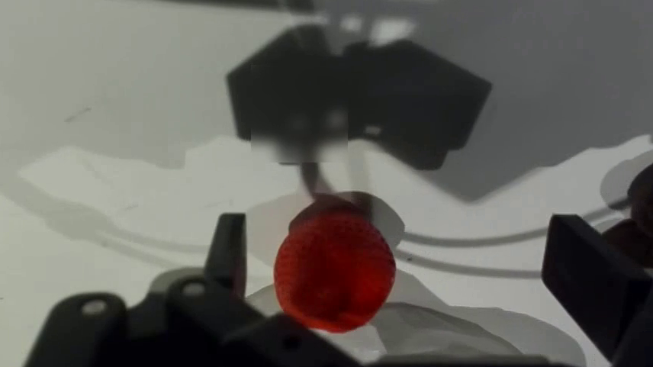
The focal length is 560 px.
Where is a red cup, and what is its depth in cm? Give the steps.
Pixel: (335, 271)
Endpoints: (284, 238), (385, 299)
Span in pixels = √((385 − 284)² + (299 − 238)²) = 118 px
Real span ≈ 4.3 cm
Distance = focal length × real span ÷ span in pixels = 560 × 4.3 ÷ 118 = 20.4 cm
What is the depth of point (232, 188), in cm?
21.6
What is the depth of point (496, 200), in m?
0.223
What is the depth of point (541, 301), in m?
0.268
